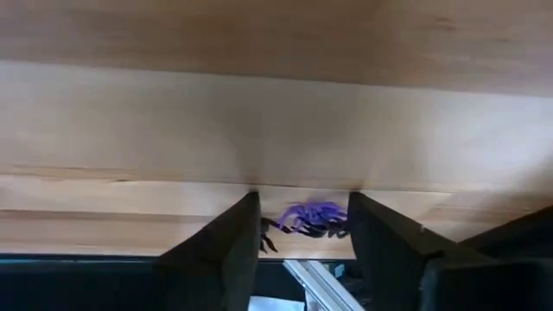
How far is the purple spider at <313, 218> from the end of the gripper fingers? Use a full sentence.
The distance separating the purple spider at <313, 218> from the fingertips is 0.015m.
